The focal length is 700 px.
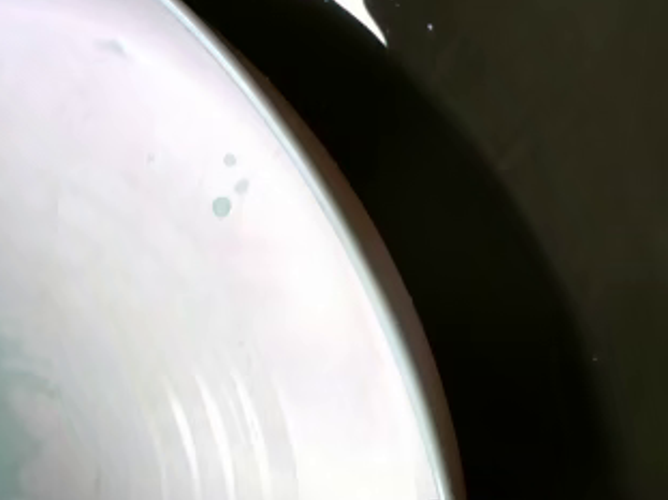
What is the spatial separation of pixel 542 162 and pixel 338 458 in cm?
5.5

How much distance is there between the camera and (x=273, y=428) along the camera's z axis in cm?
11.5

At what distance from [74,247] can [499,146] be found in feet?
0.256

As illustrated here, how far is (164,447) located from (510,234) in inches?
2.92

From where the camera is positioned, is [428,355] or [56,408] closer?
[428,355]

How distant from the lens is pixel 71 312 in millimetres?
134

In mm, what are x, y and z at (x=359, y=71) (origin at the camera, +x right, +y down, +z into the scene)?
(4, -25, 99)

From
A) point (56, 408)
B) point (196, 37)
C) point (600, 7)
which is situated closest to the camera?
point (600, 7)

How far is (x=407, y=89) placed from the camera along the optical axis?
9.6 cm

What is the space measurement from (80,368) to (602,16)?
0.107 meters

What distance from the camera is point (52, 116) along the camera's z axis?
12.5 cm

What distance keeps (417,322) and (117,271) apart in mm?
56

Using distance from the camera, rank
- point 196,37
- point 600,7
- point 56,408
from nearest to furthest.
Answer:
point 600,7
point 196,37
point 56,408

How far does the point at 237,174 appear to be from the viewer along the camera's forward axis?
107 millimetres

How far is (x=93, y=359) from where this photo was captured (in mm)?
133

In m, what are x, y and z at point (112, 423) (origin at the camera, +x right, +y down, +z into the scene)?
(-0.039, 0.032, 0.134)

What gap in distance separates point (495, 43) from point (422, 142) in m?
0.016

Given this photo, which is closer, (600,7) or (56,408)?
(600,7)

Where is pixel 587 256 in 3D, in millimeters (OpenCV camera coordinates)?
(33, 1, 87)

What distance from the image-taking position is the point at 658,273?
8.2 cm

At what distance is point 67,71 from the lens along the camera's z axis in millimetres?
120

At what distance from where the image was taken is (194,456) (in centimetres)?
12.5

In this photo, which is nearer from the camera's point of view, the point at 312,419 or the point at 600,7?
the point at 600,7
